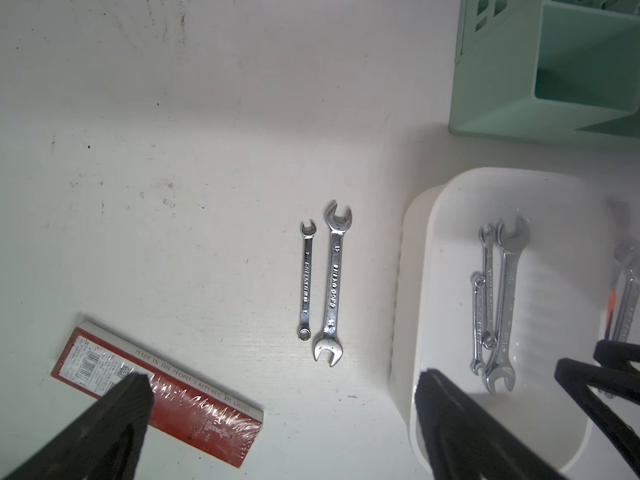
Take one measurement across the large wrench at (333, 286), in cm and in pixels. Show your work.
Physical span ≈ 12.4 cm
Edge pixels: (328, 350), (339, 218)
Apparent span = √((339 - 328)² + (350 - 218)²) = 132 px
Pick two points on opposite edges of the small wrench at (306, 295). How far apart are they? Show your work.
Physical span ≈ 10.6 cm
Edge pixels: (305, 341), (308, 228)
Apparent span = √((308 - 305)² + (341 - 228)²) = 113 px
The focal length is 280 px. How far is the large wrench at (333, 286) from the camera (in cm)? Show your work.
Distance = focal length · physical span / apparent span = 280 · 12.4 / 132 = 26.3 cm
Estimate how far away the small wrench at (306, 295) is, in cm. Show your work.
Distance = focal length · physical span / apparent span = 280 · 10.6 / 113 = 26.3 cm
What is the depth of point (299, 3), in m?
0.268
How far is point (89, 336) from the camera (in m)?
0.252
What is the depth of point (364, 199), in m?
0.282
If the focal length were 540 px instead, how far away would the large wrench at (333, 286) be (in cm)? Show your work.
Distance = focal length · physical span / apparent span = 540 · 12.4 / 132 = 50.7 cm
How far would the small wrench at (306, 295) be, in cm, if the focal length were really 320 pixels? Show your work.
Distance = focal length · physical span / apparent span = 320 · 10.6 / 113 = 30.0 cm
